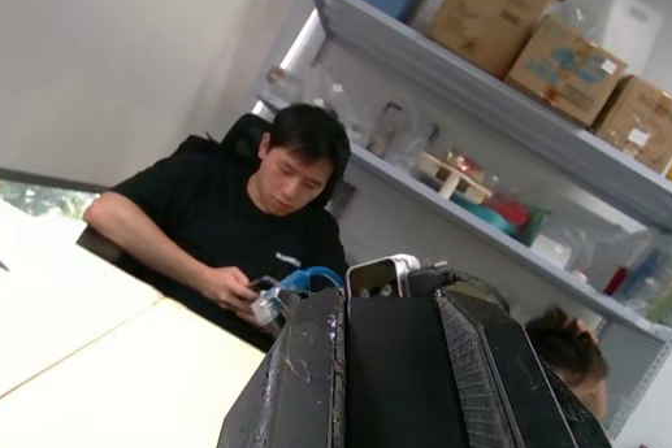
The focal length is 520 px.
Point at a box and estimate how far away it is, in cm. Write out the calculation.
Location: (560, 68)
Edge pixels: (526, 46), (610, 96)
Apparent size = √((610 − 526)² + (96 − 46)²) = 98 px
Real size ≈ 26.5 cm
Depth = focal length × real size ÷ apparent size = 520 × 26.5 ÷ 98 = 140.6 cm
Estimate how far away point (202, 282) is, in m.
0.97
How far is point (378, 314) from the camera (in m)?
0.10
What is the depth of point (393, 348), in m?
0.09
